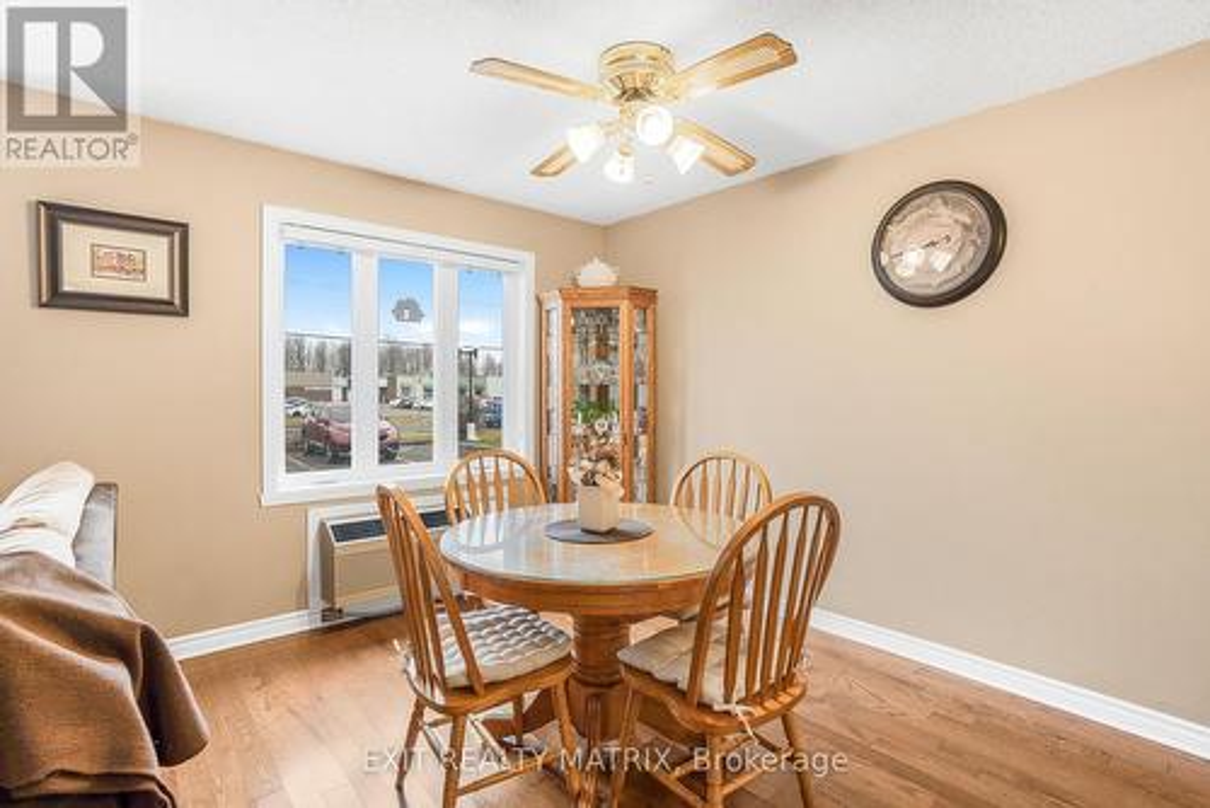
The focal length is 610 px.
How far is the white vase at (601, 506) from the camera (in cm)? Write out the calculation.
Endpoints: (598, 485), (598, 533)
Real size: about 16.9 cm
Apparent size = 533 - 485 = 48 px
Depth = focal length * real size / apparent size = 610 * 16.9 / 48 = 214.8 cm
